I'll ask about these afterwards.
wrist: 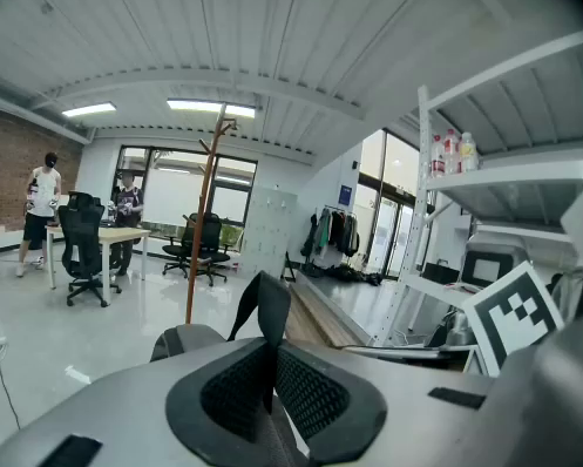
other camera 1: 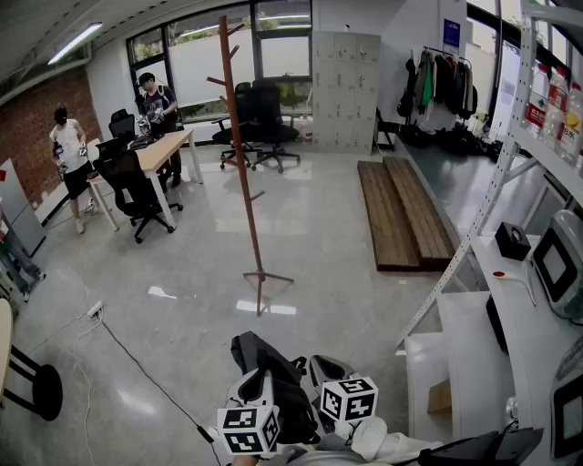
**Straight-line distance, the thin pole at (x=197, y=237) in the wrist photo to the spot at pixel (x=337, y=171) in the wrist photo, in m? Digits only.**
3.97

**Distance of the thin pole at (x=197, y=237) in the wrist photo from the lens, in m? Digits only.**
0.84

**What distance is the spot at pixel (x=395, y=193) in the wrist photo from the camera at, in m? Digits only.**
4.93

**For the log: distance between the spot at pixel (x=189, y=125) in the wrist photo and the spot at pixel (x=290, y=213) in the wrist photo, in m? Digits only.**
2.77

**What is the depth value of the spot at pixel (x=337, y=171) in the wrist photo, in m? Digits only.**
4.16

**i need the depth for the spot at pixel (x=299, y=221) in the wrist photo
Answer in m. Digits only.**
3.99

